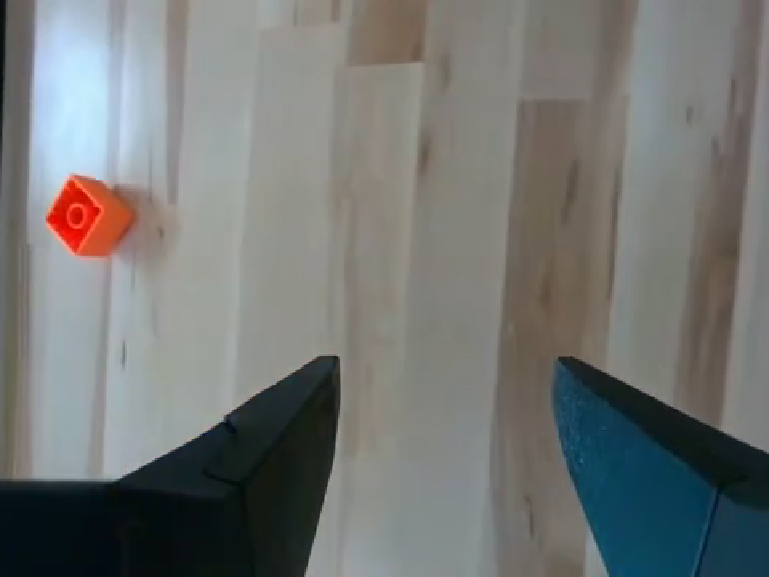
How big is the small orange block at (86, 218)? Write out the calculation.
True size: about 3.6 cm
Edges: (66, 242), (110, 191)
Apparent size = sqrt((110 - 66)^2 + (242 - 191)^2) = 67 px
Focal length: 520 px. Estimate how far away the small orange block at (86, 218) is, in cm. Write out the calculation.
Depth = focal length * true size / apparent size = 520 * 3.6 / 67 = 27.9 cm
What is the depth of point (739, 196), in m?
0.19
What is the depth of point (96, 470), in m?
0.30
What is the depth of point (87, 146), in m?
0.29
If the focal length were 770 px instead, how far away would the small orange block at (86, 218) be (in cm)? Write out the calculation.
Depth = focal length * true size / apparent size = 770 * 3.6 / 67 = 41.4 cm
